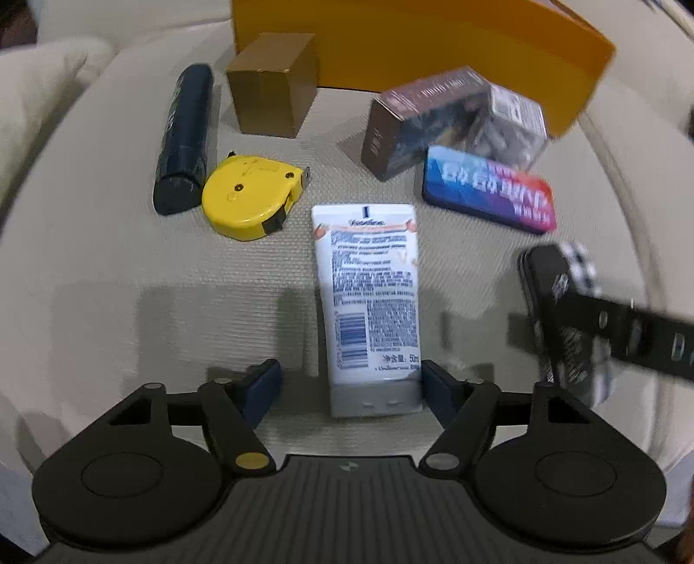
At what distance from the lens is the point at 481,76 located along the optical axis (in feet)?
0.587

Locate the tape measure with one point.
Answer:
(252,200)

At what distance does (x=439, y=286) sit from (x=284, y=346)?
0.094 meters

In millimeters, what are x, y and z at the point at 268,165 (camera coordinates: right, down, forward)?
(-49, -78, 188)

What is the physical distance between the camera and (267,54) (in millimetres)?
168

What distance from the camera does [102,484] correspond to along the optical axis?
4.2cm

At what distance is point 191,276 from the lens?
18.3 cm

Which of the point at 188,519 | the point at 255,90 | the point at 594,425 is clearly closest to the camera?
the point at 188,519

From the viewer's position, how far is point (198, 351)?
0.169 metres

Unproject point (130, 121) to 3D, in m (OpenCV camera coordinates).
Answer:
(-0.218, -0.170, 0.240)

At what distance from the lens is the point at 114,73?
29.9cm

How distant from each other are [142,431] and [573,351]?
203mm

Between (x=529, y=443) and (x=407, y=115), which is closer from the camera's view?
(x=529, y=443)

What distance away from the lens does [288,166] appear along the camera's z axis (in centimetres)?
18.9

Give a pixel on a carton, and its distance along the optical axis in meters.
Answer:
[417,126], 0.170 meters

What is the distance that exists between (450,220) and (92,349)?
255 mm

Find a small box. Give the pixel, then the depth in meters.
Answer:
(271, 85), 0.174 meters

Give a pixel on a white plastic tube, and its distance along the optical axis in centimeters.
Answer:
[369,304], 16.2 centimeters

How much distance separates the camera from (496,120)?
173 millimetres

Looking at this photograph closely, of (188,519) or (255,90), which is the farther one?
(255,90)

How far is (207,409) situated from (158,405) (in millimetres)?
15

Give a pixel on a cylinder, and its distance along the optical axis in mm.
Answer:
(184,139), 180 mm
